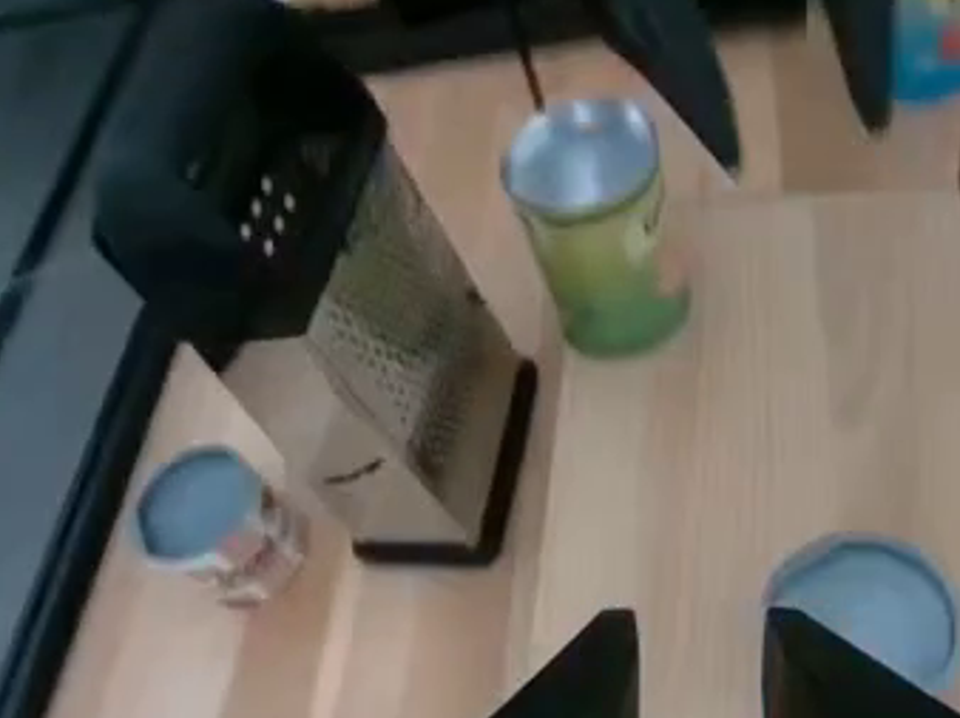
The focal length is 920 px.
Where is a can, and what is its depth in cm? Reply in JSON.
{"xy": [580, 166], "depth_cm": 38.0}
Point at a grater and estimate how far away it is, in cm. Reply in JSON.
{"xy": [271, 236], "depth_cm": 30.6}
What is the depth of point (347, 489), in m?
0.412
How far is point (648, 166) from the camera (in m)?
0.374
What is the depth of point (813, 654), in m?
0.092
